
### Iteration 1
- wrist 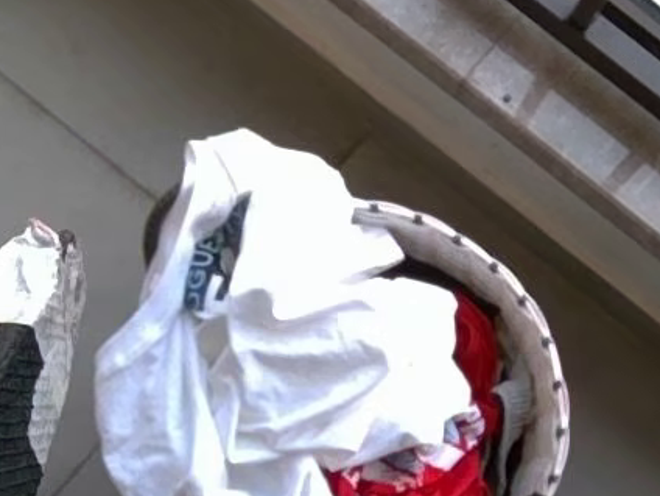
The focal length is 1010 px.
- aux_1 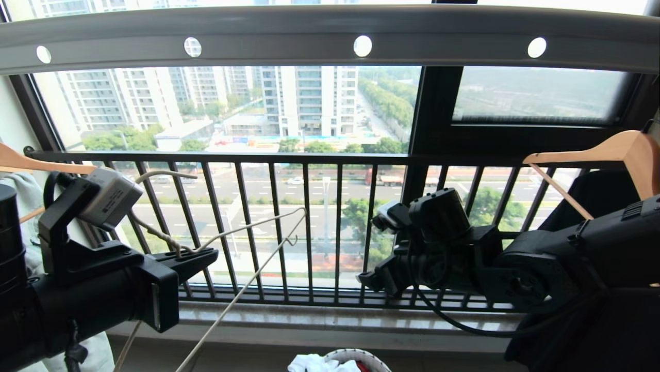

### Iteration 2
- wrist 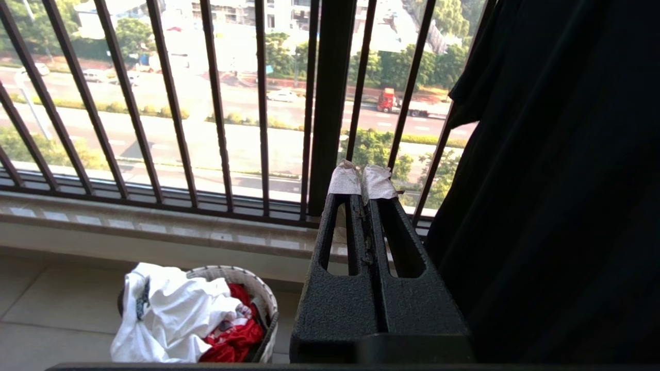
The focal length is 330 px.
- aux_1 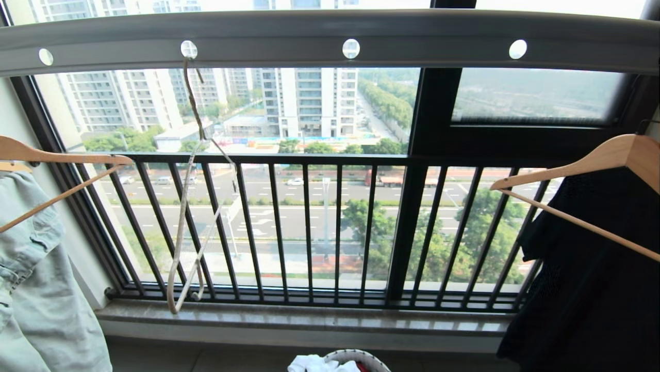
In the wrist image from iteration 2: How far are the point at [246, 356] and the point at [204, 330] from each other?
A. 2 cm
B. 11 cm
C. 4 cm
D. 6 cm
B
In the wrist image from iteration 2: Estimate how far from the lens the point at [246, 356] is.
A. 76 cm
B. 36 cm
A
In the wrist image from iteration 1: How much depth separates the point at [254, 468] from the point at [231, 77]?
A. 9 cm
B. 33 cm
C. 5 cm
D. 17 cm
B
